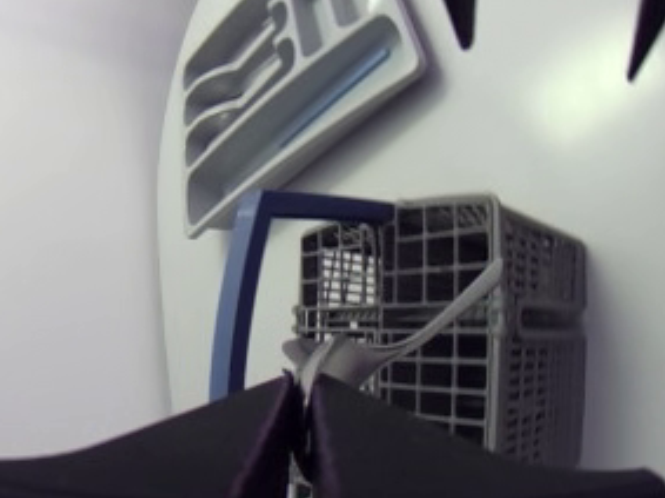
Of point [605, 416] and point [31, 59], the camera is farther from point [31, 59].
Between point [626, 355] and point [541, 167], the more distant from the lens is point [541, 167].
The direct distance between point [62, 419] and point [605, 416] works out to 25.9 in.
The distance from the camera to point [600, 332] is 12.0 in.
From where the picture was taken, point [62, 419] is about 25.2 in away.
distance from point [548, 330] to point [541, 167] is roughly 5.1 in
